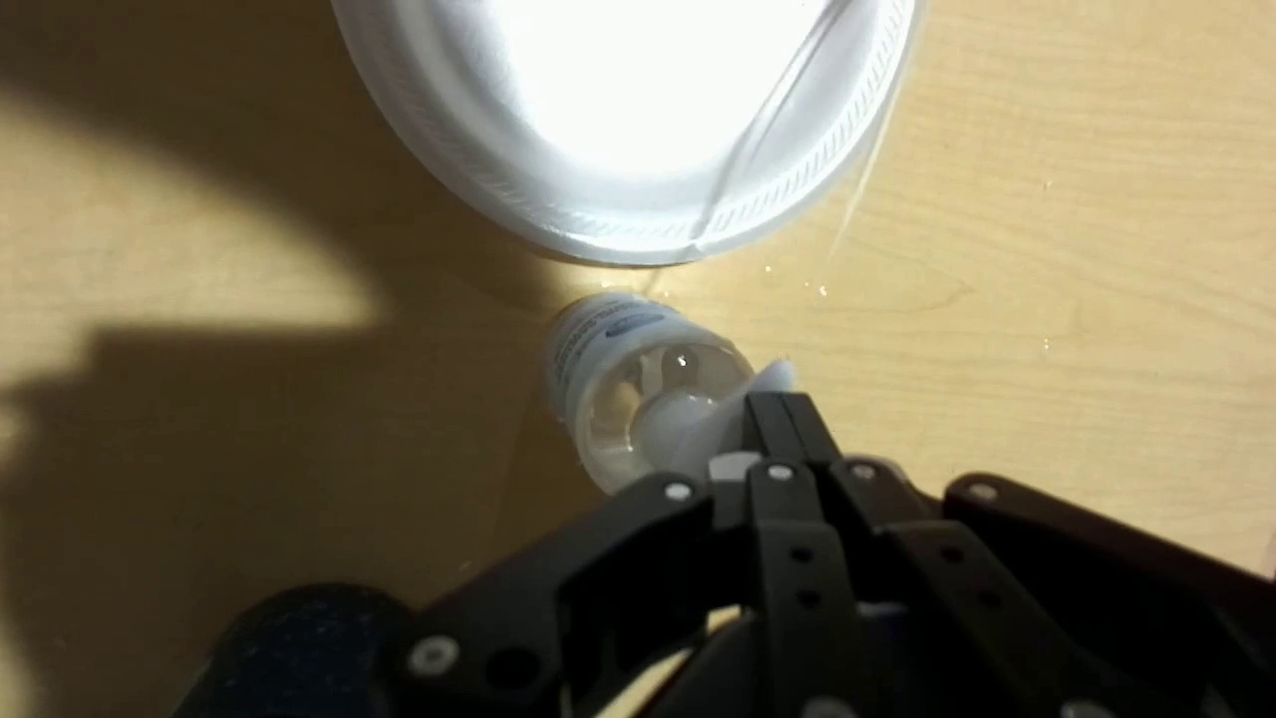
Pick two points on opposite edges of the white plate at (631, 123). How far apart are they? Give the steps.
Real size ~ 18.8 cm
Edge pixels: (397, 132), (874, 132)
Size in pixels = 874 - 397 = 477 px
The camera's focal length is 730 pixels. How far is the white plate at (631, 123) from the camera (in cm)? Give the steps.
Depth = focal length * real size / size in pixels = 730 * 18.8 / 477 = 28.8 cm
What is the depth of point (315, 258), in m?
0.271
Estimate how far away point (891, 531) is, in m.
0.105
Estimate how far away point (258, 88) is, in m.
0.255
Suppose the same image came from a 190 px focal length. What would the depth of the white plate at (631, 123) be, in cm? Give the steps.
Depth = focal length * real size / size in pixels = 190 * 18.8 / 477 = 7.5 cm
